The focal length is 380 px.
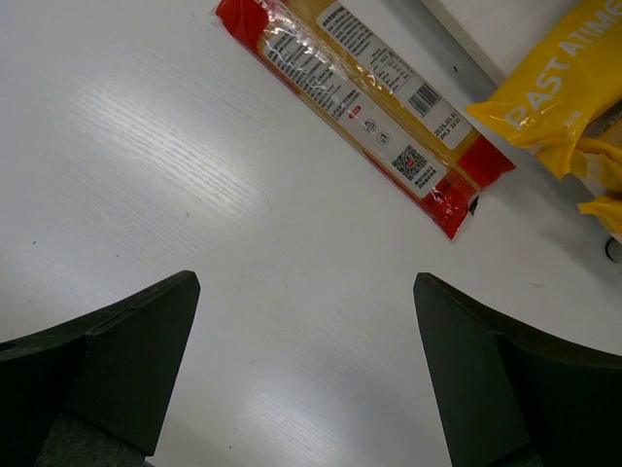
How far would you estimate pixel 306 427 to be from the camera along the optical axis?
337 millimetres

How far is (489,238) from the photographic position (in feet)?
1.17

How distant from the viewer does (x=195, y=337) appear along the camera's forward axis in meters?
0.33

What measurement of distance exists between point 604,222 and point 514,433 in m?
0.28

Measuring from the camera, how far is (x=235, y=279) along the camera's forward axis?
1.106 feet

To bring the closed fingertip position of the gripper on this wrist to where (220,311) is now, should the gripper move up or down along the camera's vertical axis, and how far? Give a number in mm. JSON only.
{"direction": "down", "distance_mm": 52}

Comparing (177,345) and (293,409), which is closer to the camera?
(177,345)

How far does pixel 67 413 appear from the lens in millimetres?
74

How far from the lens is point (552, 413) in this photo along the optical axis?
6.1 cm

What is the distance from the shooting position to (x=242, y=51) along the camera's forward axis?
13.61 inches

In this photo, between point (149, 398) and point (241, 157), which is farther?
point (241, 157)

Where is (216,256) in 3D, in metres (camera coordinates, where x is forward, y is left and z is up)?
(0.337, 0.091, -0.023)

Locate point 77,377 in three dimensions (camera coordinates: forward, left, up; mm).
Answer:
(77, 49, -30)

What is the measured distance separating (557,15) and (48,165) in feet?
1.44

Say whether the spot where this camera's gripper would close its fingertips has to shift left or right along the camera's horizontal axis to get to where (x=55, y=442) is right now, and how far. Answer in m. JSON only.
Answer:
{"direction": "left", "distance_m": 0.045}

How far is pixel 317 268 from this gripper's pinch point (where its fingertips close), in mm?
194

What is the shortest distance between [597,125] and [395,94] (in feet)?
0.49

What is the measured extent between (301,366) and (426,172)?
0.662ft

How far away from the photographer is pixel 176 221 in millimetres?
335

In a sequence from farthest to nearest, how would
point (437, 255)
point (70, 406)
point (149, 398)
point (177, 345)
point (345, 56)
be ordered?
1. point (437, 255)
2. point (345, 56)
3. point (177, 345)
4. point (149, 398)
5. point (70, 406)

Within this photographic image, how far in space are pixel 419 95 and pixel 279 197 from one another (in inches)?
5.94

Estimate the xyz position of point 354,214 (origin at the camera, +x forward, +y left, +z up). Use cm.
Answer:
(34.7, -3.1, 1.5)

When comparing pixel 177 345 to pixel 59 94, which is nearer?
pixel 177 345

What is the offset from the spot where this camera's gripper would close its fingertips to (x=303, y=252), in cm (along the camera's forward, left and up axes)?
(19.4, 0.9, 0.0)

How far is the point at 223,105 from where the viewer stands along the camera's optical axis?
34.2 centimetres

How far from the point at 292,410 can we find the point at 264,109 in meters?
0.27

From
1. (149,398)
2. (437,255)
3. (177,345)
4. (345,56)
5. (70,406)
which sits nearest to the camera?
(70,406)
